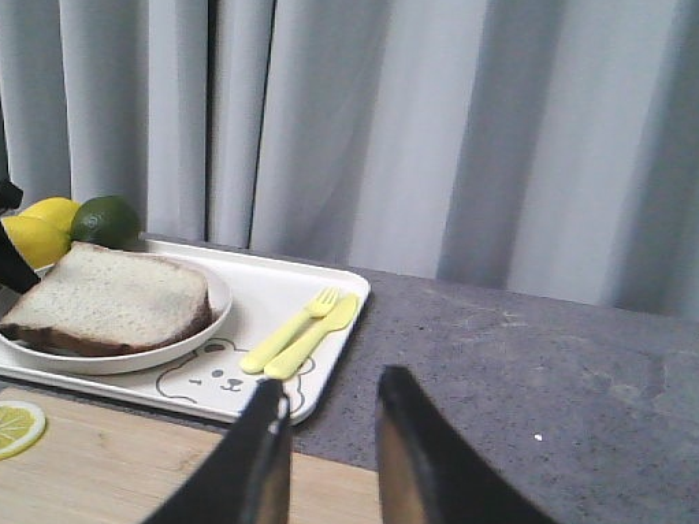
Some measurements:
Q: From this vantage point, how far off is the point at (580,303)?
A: Along the camera's viewing axis, the point at (580,303) is 73.3 cm out.
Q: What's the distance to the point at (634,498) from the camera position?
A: From the lens, the point at (634,498) is about 44.2 cm away.
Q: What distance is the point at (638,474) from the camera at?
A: From the look of it, the point at (638,474) is 46.3 cm from the camera.
